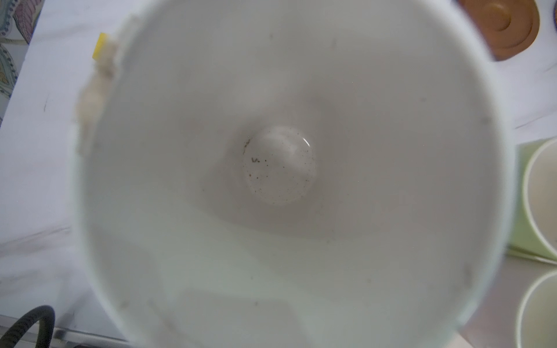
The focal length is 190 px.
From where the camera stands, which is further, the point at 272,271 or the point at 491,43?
the point at 491,43

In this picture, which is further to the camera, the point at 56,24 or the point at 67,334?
the point at 56,24

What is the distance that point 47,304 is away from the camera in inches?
8.16

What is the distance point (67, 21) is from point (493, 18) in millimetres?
544

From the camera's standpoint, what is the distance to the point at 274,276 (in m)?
0.066

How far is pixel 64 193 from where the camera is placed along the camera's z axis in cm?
22.0

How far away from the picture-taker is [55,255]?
213 mm

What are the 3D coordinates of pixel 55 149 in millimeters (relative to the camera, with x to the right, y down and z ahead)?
(-256, -22, 226)

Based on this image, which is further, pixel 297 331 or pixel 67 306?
pixel 67 306

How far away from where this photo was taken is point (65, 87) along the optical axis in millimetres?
235

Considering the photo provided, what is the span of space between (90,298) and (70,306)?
2.1 cm

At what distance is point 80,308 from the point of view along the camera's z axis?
20.8cm

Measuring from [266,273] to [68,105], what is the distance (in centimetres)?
31.3

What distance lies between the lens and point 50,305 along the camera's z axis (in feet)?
0.680

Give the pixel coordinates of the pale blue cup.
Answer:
(271, 180)

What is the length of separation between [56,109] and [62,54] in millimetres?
67

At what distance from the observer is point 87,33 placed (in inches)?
9.58

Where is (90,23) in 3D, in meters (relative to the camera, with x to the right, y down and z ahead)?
(-0.233, -0.173, 0.245)
